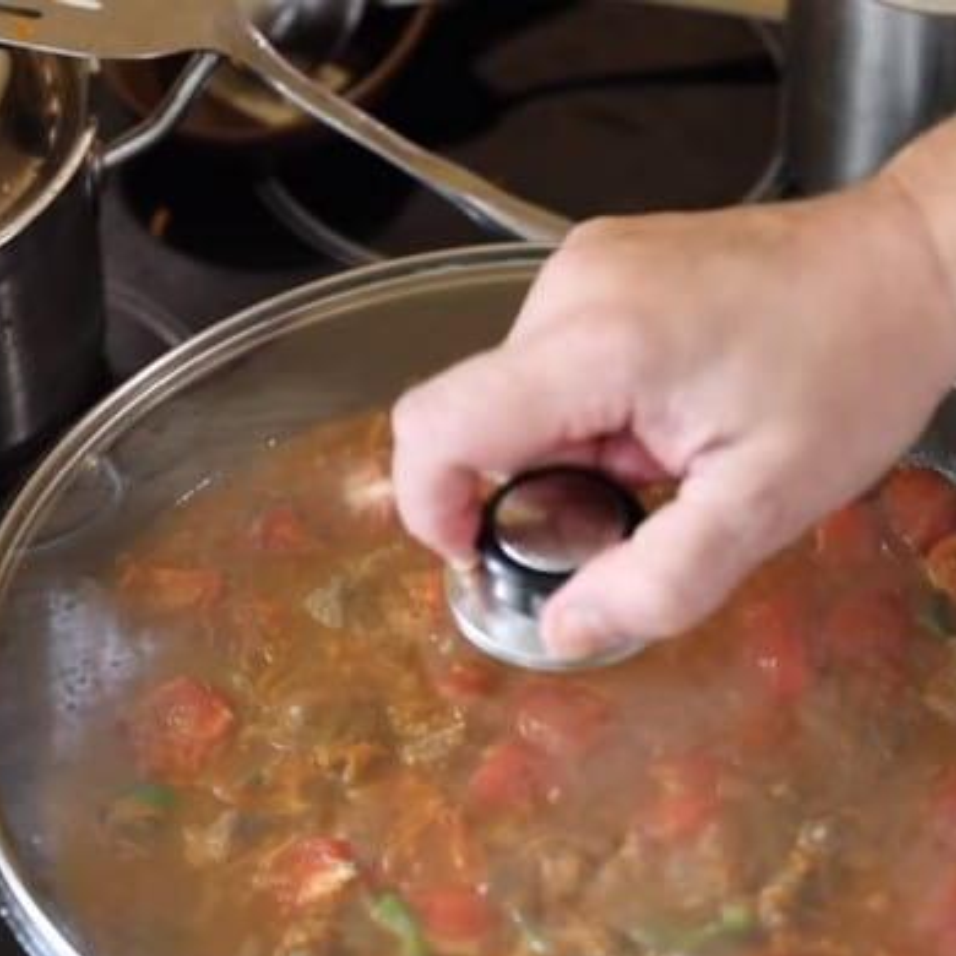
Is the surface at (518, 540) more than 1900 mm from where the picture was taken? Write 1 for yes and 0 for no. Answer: 0
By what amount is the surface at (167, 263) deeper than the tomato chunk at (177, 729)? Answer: 198 mm
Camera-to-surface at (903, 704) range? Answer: 834 mm
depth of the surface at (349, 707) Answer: 836 mm
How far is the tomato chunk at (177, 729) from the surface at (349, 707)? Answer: 42 mm
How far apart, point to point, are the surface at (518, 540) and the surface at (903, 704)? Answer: 114 mm
